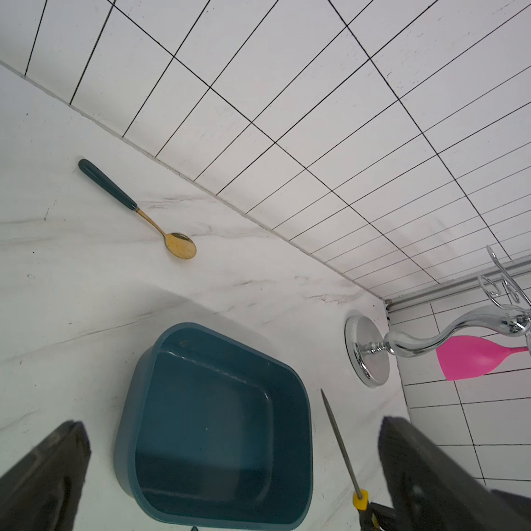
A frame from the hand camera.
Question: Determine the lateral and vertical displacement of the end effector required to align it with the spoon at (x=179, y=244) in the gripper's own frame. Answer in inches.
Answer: 2.5 inches to the left, 4.1 inches down

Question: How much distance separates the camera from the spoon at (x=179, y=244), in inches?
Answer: 18.0 inches

